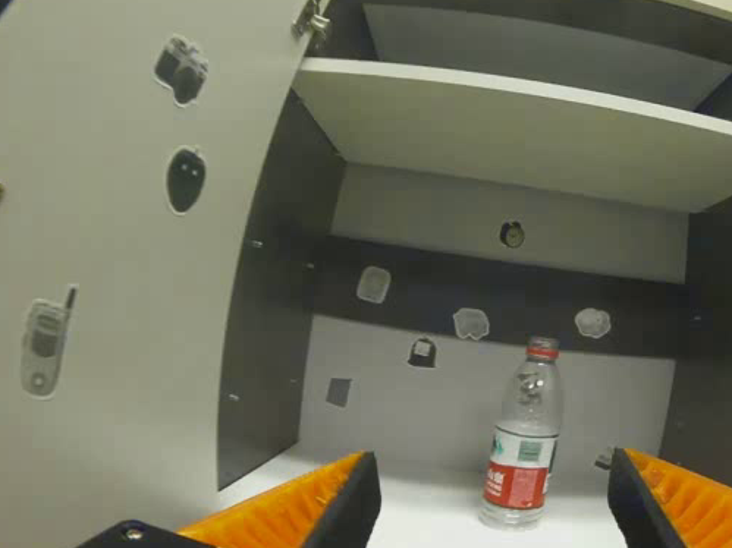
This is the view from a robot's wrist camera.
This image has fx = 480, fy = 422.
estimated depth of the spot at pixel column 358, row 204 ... 63.6 cm.
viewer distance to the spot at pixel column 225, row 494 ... 39.7 cm.
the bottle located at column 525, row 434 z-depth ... 41.3 cm.
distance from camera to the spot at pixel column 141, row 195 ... 24.7 cm.
